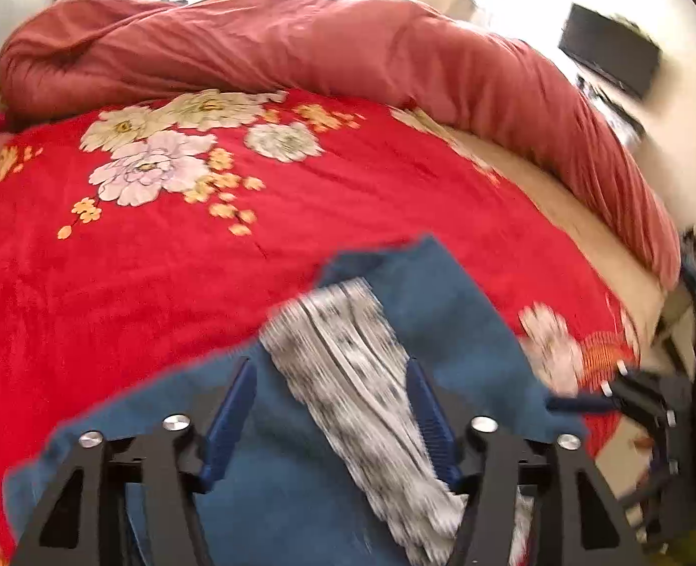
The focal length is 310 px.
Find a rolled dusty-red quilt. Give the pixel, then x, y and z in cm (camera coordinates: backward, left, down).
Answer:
[329, 49], at (-47.4, 2.7, -45.4)

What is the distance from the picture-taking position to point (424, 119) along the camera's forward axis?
0.59 m

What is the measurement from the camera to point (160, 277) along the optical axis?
0.20 m

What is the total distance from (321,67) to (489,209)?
0.41m

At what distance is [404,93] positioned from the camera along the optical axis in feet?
1.90

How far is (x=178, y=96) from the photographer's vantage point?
0.41 m

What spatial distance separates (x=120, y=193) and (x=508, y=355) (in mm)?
398

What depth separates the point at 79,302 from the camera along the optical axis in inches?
6.55

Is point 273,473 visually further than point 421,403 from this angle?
Yes

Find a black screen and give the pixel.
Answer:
(610,54)

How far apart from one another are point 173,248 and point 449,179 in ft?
1.25

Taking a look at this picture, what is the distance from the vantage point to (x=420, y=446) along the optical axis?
146mm

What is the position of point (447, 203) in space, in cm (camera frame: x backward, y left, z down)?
(-37.9, -13.0, -10.3)

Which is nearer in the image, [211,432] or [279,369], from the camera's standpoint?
[211,432]

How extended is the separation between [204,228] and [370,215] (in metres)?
0.17

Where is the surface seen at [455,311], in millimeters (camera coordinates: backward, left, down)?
(-232, -85, 22)

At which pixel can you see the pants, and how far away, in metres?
(289, 511), 0.121 metres

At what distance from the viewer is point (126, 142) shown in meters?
0.31

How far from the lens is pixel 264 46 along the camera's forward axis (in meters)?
0.43
